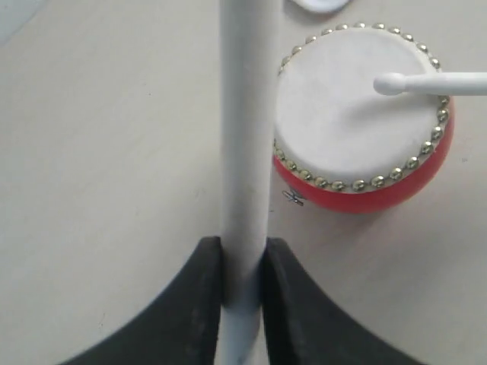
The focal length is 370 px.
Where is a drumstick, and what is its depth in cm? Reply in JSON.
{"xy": [453, 84], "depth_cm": 19.5}
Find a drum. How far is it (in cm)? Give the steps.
Location: (358, 150)
Opposite edges: (360, 212), (368, 26)
Apparent span = sqrt((368 - 360)^2 + (212 - 26)^2) = 186 px
Real span ≈ 13.0 cm
Distance from the camera = focal length * real span / apparent span = 370 * 13.0 / 186 = 25.9 cm
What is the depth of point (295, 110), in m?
0.262
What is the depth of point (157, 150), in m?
0.423
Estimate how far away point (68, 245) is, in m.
0.433
